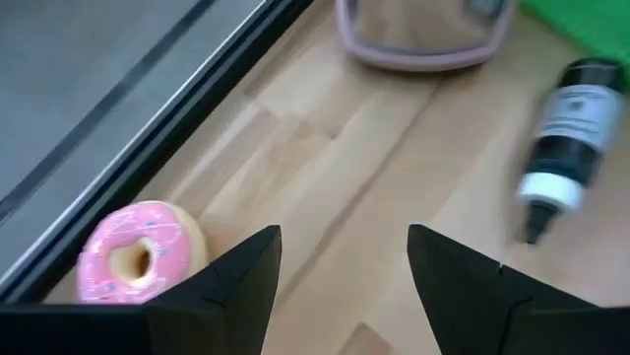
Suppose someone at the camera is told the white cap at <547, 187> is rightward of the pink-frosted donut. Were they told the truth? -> yes
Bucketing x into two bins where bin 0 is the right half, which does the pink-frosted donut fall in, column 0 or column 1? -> column 1
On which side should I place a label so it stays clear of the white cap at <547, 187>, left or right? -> left
